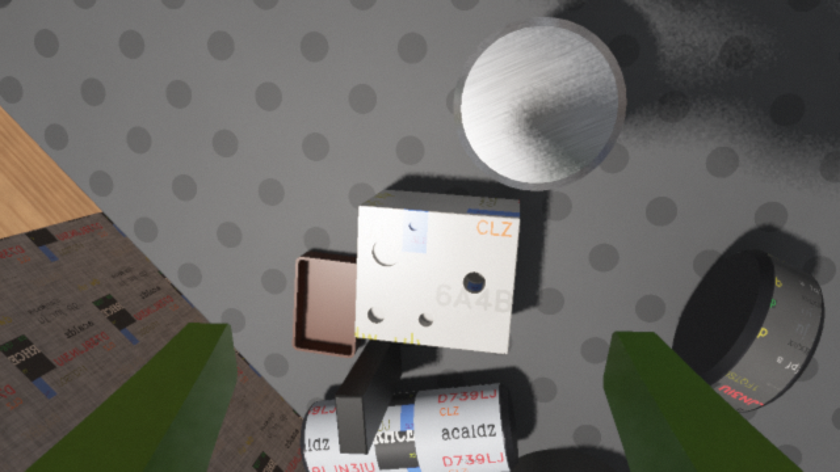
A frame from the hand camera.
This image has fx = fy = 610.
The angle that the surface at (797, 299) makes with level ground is 46 degrees.
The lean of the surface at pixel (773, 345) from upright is 80 degrees.
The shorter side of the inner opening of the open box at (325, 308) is 4 cm.
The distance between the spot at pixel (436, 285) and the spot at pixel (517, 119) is 11 cm.
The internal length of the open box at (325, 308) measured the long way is 6 cm.
